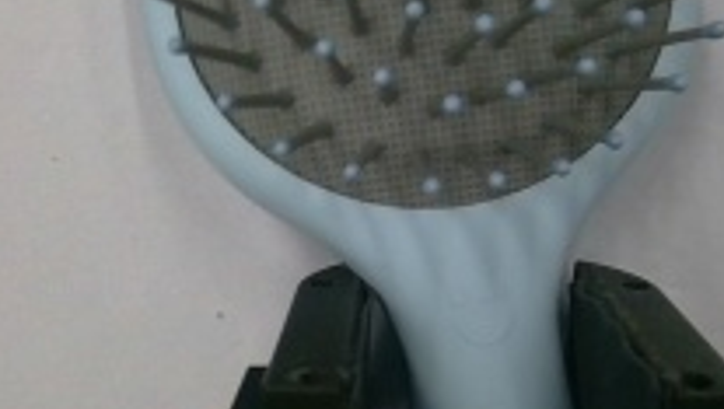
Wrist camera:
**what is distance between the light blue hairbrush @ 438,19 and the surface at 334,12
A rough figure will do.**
11 mm.

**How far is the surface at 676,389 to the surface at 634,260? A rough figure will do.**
47 mm.

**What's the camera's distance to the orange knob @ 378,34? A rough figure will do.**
I can't see the orange knob here.

